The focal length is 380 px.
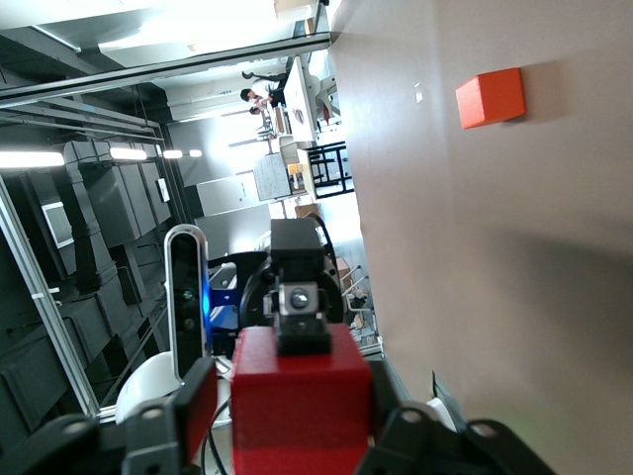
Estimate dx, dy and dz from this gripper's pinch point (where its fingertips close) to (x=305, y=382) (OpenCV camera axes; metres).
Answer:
(0.006, -0.010, -0.031)

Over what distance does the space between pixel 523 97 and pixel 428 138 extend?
0.856 ft

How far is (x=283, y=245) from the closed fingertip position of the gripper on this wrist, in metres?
0.063

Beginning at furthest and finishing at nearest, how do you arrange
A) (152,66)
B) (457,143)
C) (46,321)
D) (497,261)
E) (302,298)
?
(46,321) > (152,66) > (457,143) > (497,261) > (302,298)

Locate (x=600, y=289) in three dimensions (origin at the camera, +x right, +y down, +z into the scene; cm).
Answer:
(26.2, 4.7, 35.3)

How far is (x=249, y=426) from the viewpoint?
0.132 m

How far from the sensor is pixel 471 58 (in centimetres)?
48.5

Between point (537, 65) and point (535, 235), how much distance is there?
0.584ft

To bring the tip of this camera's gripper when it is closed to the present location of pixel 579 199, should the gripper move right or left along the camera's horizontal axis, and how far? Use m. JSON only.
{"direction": "right", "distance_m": 0.255}

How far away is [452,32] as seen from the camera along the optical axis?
0.515 m

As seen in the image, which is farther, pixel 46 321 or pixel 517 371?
pixel 46 321

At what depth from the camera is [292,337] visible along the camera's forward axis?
0.149 metres

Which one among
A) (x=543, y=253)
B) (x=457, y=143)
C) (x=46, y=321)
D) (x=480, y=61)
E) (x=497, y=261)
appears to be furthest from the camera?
(x=46, y=321)

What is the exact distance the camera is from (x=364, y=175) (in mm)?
1175

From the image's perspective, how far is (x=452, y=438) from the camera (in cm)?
10.9

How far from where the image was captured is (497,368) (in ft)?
1.917

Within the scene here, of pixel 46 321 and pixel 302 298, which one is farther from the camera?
pixel 46 321

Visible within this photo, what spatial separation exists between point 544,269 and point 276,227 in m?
0.349

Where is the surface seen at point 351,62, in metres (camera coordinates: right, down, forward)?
(0.090, -0.487, 1.052)

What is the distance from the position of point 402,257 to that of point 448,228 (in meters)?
0.311

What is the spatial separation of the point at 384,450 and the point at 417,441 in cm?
1.4

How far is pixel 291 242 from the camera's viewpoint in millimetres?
196

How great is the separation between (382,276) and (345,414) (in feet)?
3.657

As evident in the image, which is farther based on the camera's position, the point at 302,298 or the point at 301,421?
the point at 302,298

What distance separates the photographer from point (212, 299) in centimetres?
30.4

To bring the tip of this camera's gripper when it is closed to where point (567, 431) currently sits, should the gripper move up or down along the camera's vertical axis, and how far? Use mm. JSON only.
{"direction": "down", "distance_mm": 167}

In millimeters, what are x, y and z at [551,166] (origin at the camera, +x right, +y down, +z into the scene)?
(234, -73, 382)
